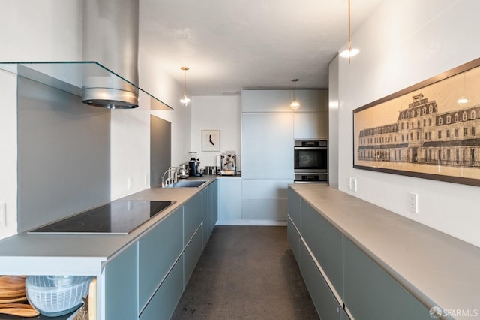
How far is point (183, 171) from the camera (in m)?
4.285
